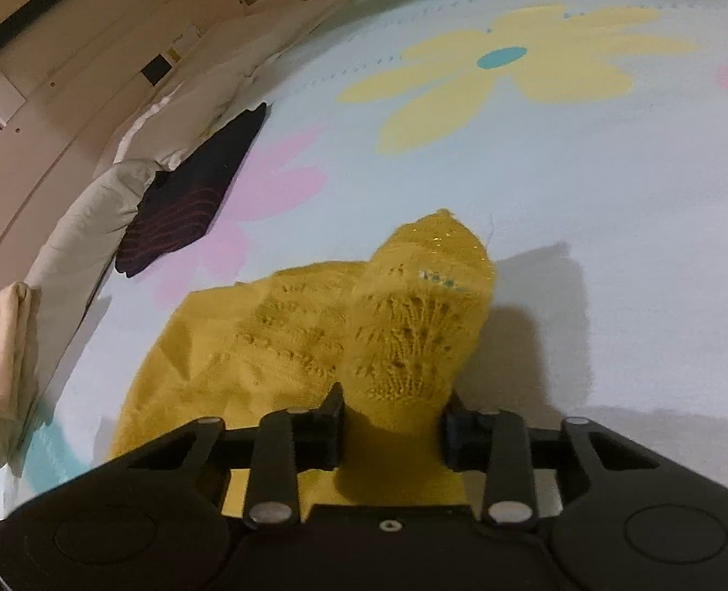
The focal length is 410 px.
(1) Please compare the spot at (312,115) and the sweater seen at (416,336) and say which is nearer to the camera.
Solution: sweater seen at (416,336)
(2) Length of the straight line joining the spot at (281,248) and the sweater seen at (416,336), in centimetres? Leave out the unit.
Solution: 20.3
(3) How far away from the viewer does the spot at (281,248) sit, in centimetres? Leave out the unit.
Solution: 29.3
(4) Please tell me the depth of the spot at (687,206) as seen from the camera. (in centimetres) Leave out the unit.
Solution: 14.4
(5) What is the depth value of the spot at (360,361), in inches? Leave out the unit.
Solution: 4.5
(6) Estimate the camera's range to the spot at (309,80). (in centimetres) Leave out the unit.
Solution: 50.4
